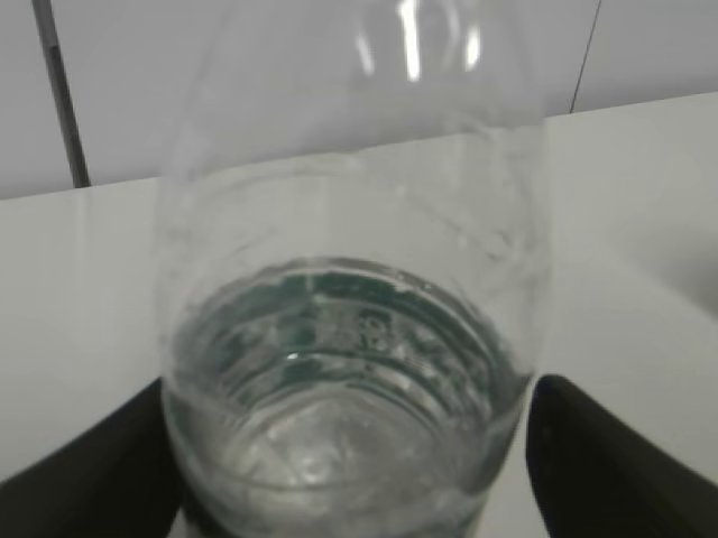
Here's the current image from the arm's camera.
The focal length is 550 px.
Looking through the camera, point (533, 73) is about 457 millimeters away.
From the camera's viewpoint, the farther of point (677, 146) and point (37, 105) is point (677, 146).
The distance from the camera to point (467, 111) is 427 millimeters.
Point (37, 105) and point (269, 28) sit about 135 millimeters from each other.
